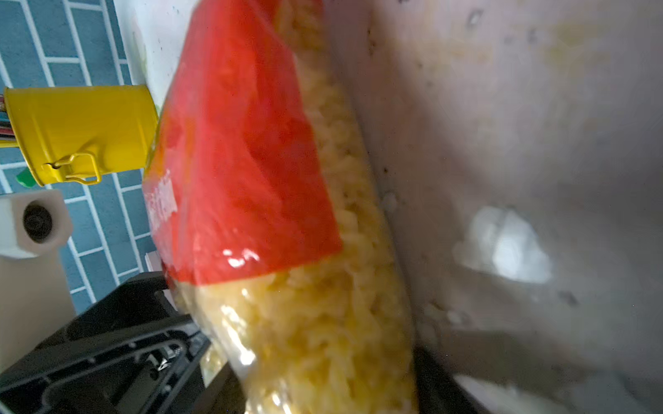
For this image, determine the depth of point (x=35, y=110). 24.9 centimeters
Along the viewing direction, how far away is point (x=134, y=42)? 30.4 centimeters
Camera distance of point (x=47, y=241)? 13.7 centimeters
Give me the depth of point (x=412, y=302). 9.2 centimeters
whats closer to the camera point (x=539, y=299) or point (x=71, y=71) point (x=539, y=299)
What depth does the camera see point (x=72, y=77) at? 38.4 centimeters
